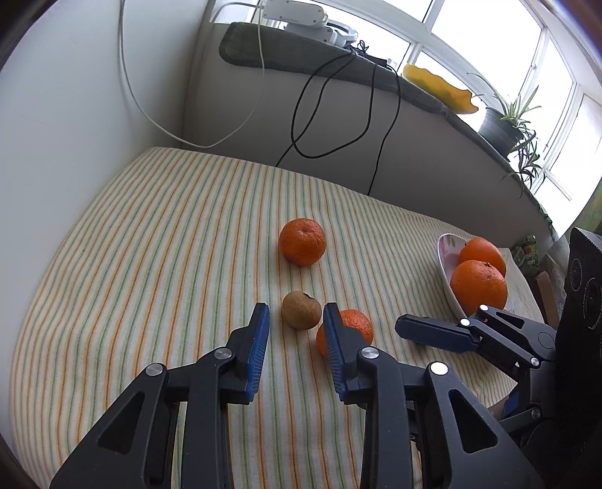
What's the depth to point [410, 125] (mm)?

359mm

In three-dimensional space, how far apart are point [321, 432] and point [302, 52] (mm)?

458mm

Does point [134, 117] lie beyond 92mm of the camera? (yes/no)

yes

